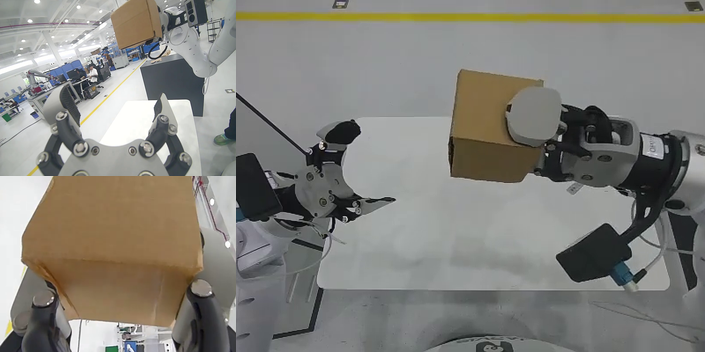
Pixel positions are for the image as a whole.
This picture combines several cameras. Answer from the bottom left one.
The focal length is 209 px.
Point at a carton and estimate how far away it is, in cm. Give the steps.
Location: (114, 231)
Opposite edges: (22, 238), (201, 244)
Size in pixels = √((201 − 22)² + (244 − 238)²) = 179 px
True size ≈ 7.8 cm
Depth = focal length × true size / size in pixels = 209 × 7.8 / 179 = 9.1 cm
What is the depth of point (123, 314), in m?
0.12
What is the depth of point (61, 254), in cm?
8.7
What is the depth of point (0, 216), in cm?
195.1
